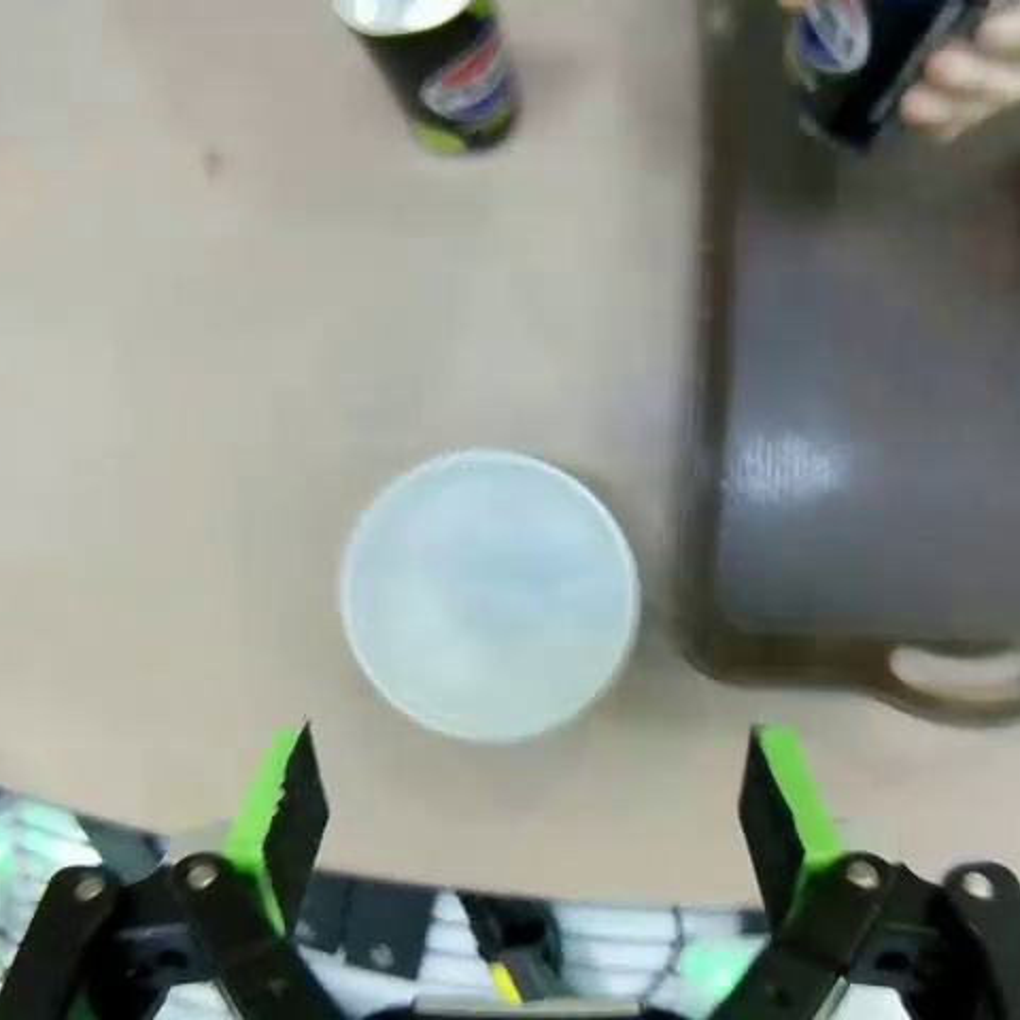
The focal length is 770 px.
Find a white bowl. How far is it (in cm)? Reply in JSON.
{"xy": [489, 574], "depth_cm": 33.5}
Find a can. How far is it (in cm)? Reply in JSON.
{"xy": [440, 58], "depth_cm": 22.9}
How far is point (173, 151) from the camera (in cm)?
34.0
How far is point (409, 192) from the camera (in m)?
0.328
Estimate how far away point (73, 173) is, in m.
0.348
